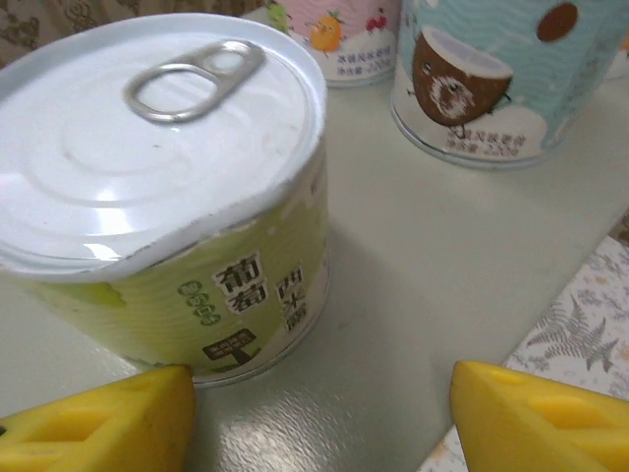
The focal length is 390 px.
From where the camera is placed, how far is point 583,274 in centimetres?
50.2

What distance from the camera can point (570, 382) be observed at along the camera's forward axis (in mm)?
428

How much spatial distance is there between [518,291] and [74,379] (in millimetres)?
131

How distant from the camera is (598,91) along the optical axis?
0.167 meters

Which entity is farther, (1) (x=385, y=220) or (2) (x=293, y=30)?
(2) (x=293, y=30)

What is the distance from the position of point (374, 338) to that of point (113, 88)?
0.089m

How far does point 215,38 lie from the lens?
0.275 ft

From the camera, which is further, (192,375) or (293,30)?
(293,30)

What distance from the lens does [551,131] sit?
0.133m

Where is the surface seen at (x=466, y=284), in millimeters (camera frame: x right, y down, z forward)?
(46, 15, 118)

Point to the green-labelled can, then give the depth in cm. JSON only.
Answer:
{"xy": [167, 226], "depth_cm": 5.7}

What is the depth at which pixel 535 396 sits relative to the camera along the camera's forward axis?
7.1 cm

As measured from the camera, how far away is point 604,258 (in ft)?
1.689

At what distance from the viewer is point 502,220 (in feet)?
0.429

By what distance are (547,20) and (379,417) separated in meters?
0.114

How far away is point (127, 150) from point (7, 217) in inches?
0.80

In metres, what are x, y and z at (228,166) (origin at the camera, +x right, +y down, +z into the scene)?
(-0.015, -0.011, 0.063)

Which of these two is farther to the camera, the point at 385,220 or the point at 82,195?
the point at 385,220
